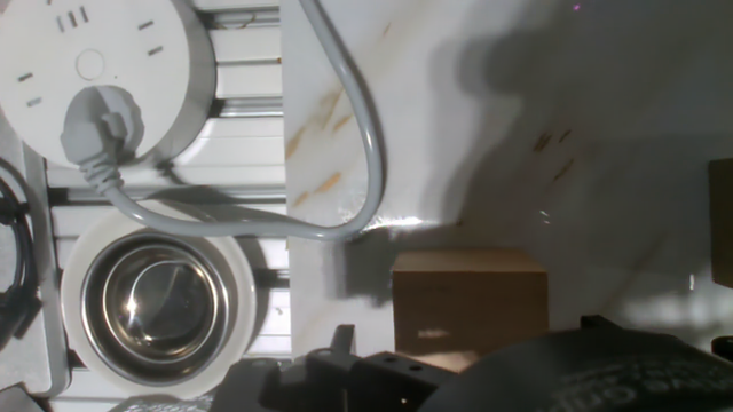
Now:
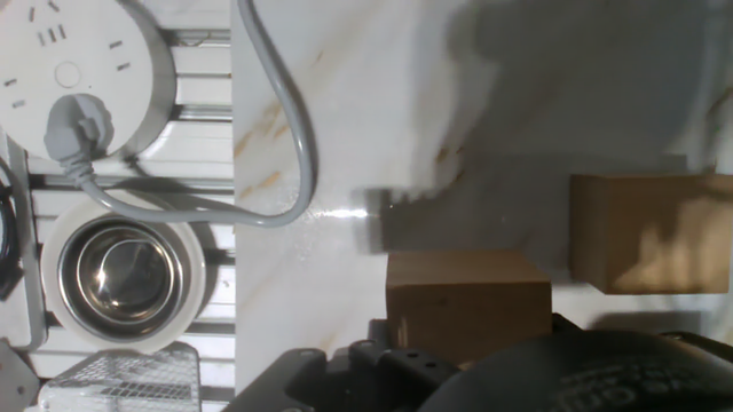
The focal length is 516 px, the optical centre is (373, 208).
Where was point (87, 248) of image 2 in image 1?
[115, 273]
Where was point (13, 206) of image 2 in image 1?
[29, 226]
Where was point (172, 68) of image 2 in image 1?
[211, 55]
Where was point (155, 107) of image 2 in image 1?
[192, 100]
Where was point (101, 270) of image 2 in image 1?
[131, 299]
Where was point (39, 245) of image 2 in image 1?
[60, 270]
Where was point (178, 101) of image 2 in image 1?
[218, 94]
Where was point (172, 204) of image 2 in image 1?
[213, 215]
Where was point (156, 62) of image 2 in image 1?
[193, 46]
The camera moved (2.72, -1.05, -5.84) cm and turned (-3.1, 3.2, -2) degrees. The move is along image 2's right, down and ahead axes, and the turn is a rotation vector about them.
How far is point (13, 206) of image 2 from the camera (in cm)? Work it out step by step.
Match in image 1: (29, 226)
Lens distortion: small
With the camera's turn undone = (29, 226) rotated by (3.1, -3.2, 2) degrees = (-14, 185)
Disparity in x = -14 - 13 = -27 px
Pixels from centre = -14 - 373 = -387 px
Depth = (focal length * move right - pixels from centre * move ahead) / disparity = (516 * 2.72 - (-387) * (-5.84)) / (-27) = (1403.52 - 2260.08) / (-27) = -856.56 / (-27) = 31.7 cm
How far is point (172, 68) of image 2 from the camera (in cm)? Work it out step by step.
Match in image 1: (211, 55)
Lens distortion: small
With the camera's turn undone = (211, 55) rotated by (3.1, -3.2, 2) degrees = (182, 14)
Disparity in y = 14 - 68 = -54 px
Pixels from centre = 14 - 208 = -194 px
Depth = (focal length * move down - pixels from centre * move ahead) / disparity = (516 * (-1.05) - (-194) * (-5.84)) / (-54) = (-541.8 - 1132.96) / (-54) = -1674.76 / (-54) = 31.0 cm
